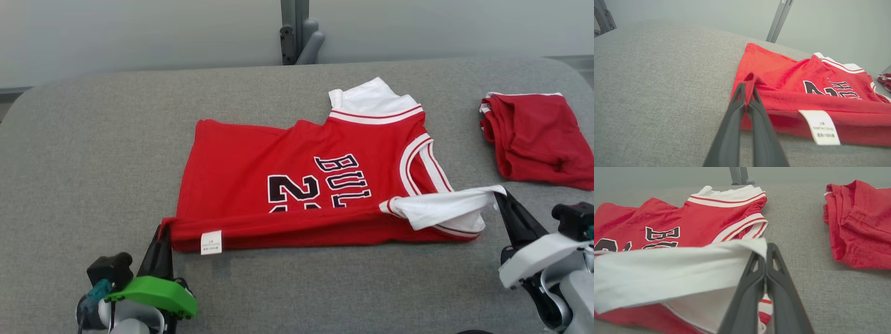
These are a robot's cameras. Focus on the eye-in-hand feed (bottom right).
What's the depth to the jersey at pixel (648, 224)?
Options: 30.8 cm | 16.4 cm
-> 30.8 cm
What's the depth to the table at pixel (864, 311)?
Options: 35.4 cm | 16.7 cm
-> 16.7 cm
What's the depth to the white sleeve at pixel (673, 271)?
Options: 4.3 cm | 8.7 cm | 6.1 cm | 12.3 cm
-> 12.3 cm
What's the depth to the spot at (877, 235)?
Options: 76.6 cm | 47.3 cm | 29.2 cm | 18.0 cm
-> 18.0 cm
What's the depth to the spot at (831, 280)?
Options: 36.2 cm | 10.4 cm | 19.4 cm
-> 19.4 cm
